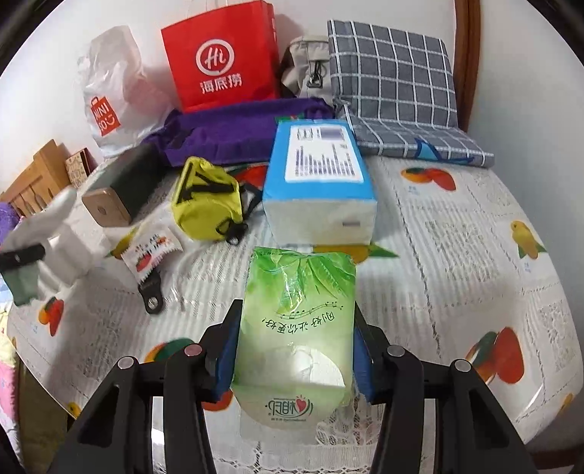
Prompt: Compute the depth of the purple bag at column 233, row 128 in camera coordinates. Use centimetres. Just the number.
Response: 42

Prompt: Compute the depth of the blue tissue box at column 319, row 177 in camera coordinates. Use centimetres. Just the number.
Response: 19

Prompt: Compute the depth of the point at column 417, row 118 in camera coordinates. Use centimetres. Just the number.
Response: 37

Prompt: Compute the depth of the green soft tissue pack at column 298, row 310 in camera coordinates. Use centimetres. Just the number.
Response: 10

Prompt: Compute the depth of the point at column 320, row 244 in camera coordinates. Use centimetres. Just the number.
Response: 21

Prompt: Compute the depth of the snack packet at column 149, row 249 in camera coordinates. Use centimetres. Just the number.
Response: 21

